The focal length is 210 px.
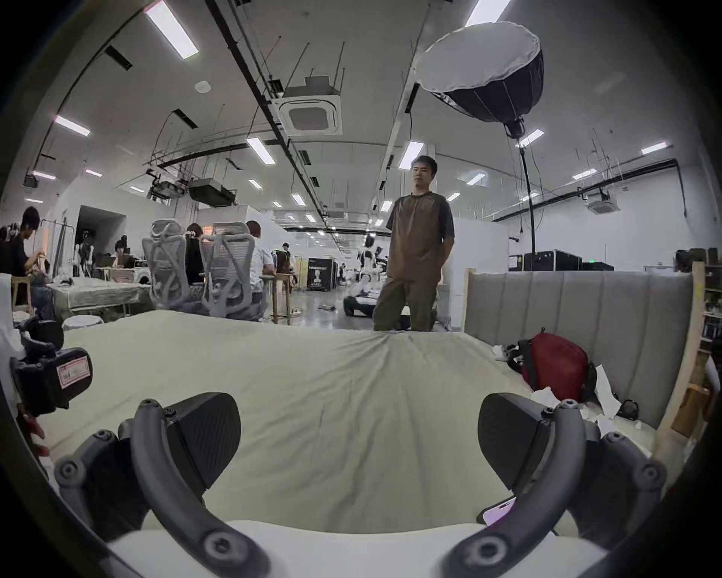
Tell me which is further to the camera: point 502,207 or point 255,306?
point 502,207

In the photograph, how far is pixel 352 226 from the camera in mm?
8069

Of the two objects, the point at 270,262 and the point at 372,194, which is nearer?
the point at 270,262

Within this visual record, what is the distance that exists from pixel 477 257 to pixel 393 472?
3.327 m

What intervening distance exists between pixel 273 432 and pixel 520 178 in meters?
9.053

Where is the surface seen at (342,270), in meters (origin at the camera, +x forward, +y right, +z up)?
(7.522, -0.654, 0.666)

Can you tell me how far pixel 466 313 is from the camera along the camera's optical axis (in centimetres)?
113.3

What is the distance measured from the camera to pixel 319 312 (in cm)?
417.0

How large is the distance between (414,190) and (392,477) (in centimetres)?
151.5

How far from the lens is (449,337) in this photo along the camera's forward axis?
1.040m

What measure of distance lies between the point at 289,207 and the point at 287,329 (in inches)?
327.45

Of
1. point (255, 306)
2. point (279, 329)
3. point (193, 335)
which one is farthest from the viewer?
point (255, 306)

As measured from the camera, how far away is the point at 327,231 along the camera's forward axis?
7.745 metres

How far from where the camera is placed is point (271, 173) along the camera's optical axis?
20.652 feet

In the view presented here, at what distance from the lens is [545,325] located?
22.06 inches

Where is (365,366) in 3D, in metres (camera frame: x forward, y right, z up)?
(0.658, 0.014, -0.248)

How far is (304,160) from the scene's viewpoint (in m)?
6.323

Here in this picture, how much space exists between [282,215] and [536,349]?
8.831 meters

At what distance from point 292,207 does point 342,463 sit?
9007 mm

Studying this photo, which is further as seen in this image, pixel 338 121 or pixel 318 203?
pixel 318 203

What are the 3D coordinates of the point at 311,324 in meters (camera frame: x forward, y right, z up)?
(3.184, -0.765, -0.534)

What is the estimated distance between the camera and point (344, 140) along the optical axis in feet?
17.780

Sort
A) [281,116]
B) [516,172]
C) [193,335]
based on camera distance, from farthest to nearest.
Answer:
[516,172]
[281,116]
[193,335]
